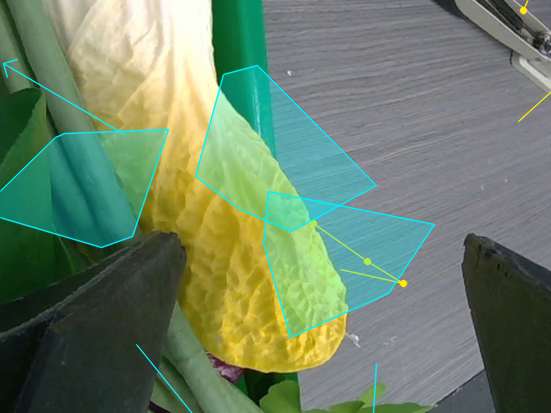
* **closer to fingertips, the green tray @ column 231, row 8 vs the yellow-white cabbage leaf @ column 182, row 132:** The yellow-white cabbage leaf.
